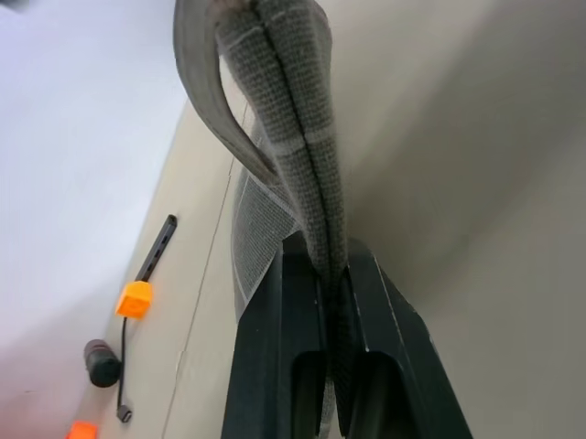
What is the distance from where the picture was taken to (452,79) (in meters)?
0.136

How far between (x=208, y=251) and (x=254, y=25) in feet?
0.907

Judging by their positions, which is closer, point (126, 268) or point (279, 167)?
point (279, 167)

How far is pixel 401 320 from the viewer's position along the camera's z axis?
6.2 centimetres

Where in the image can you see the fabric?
(293, 119)

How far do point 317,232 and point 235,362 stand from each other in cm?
2.6

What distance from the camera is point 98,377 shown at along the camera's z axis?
1.324 feet

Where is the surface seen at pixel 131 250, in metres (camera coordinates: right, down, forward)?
(-0.267, 0.048, 0.595)

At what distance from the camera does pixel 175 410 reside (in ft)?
0.880

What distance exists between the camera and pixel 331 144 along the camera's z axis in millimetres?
61

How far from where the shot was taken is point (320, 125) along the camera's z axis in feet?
0.194

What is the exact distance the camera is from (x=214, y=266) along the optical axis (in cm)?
29.3

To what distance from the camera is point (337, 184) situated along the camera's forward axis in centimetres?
6.3

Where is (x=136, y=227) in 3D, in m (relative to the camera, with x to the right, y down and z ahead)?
(-0.261, 0.010, 0.603)

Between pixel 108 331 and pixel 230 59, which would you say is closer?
pixel 230 59

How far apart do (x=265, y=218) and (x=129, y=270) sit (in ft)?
1.701

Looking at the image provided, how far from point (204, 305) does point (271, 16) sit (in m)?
0.260
